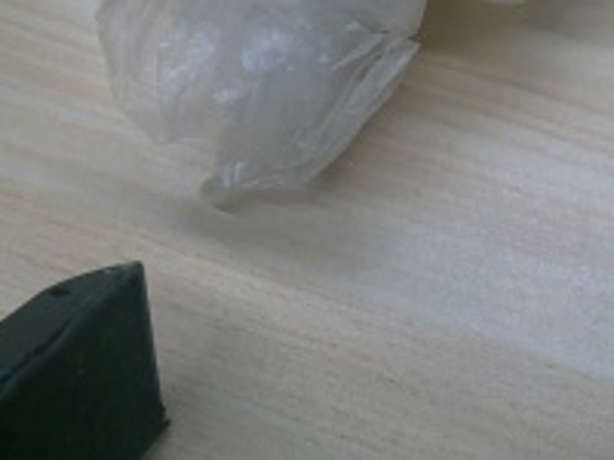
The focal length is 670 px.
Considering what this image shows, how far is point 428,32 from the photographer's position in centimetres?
12.8

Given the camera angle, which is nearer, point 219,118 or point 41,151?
point 219,118

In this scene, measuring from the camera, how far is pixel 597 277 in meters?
0.10

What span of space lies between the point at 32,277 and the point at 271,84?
0.169 ft

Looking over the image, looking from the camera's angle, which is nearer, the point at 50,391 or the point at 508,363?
the point at 50,391

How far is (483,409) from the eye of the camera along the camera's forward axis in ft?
0.30

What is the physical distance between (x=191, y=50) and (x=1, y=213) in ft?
0.16

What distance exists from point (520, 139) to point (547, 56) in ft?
0.07

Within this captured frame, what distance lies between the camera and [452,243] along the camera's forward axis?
0.11 m

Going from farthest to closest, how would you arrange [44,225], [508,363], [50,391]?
[44,225]
[508,363]
[50,391]

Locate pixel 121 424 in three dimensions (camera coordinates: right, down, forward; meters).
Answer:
(-0.020, 0.022, 0.078)

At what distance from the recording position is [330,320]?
103 millimetres

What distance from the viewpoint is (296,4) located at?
0.09 meters

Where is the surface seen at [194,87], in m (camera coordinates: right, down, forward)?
(-0.015, -0.020, 0.100)

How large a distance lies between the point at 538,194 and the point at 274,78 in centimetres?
4.7

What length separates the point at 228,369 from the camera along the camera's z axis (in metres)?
0.10

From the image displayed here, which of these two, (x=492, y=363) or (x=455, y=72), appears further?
(x=455, y=72)

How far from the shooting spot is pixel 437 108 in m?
0.12

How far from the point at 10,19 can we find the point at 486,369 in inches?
4.56

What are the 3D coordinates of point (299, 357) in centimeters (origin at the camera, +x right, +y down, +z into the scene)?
(-0.1, 1.9, 10.1)

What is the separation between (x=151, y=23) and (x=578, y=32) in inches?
3.08

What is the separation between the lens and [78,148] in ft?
0.41

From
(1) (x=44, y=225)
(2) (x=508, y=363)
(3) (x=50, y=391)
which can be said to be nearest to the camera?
(3) (x=50, y=391)
